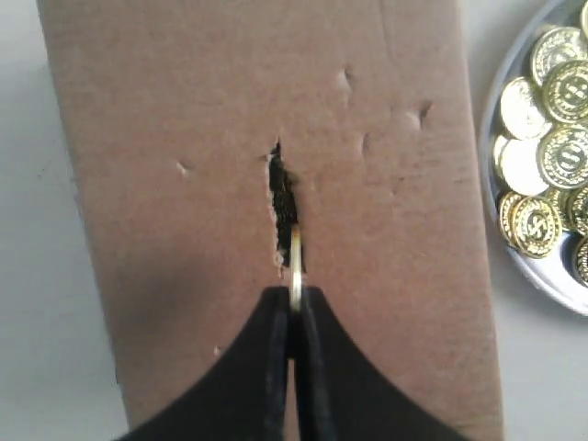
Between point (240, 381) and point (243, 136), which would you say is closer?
point (240, 381)

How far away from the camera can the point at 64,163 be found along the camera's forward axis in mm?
260

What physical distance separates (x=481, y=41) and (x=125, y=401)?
0.24 meters

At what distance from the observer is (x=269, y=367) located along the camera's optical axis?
78 mm

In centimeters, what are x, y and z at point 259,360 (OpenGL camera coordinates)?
(-0.6, -2.8, -8.0)

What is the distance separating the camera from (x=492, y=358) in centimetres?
15.7

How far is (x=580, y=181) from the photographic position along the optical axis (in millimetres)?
252

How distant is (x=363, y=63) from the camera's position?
0.15m

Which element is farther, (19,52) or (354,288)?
(19,52)

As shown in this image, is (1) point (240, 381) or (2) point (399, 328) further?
(2) point (399, 328)

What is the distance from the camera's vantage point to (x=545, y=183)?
0.822 feet

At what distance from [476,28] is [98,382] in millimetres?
300

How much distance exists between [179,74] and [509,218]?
189mm

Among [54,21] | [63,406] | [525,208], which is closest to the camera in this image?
[54,21]

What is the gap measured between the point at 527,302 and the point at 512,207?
0.203 ft

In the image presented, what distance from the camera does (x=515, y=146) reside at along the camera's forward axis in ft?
0.81

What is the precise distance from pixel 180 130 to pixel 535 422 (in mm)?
274

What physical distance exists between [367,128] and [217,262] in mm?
68

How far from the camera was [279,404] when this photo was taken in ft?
0.23

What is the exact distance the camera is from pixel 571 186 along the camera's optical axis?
251 millimetres

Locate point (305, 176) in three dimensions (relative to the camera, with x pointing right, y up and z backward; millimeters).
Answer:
(4, 8, -151)

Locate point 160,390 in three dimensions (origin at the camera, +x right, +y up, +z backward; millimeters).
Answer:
(-46, -67, -160)

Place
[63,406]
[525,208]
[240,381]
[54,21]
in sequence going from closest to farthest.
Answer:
[240,381]
[54,21]
[525,208]
[63,406]
